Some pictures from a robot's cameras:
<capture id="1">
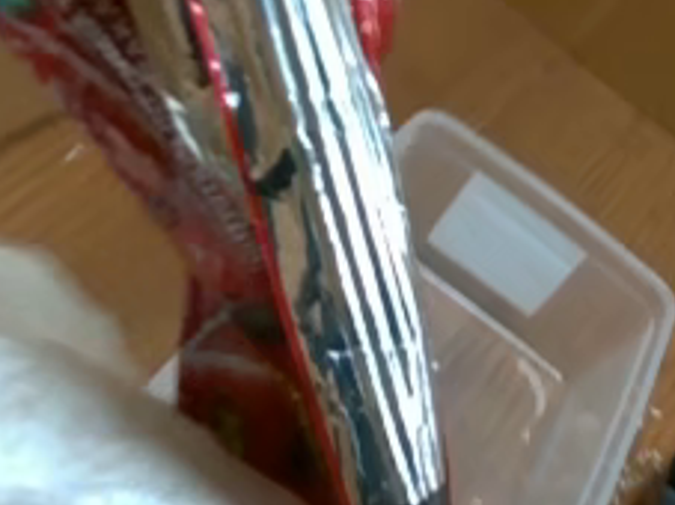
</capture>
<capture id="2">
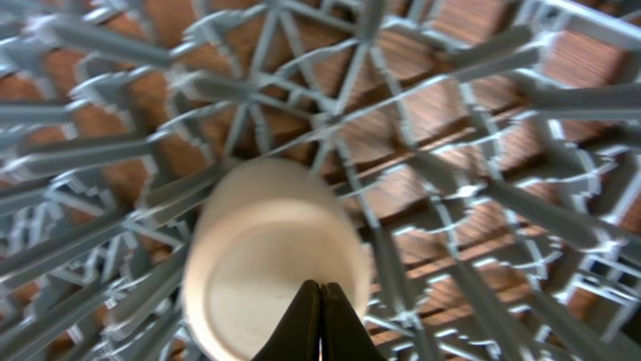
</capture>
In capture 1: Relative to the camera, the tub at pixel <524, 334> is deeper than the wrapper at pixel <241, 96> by 20.7in.
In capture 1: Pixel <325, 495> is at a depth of 3.6in.
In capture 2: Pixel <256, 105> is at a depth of 7.6in.
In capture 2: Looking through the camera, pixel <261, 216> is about 4.6in away.
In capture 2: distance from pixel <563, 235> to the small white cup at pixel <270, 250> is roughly 4.5in
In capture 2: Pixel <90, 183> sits 8.0in from the camera.
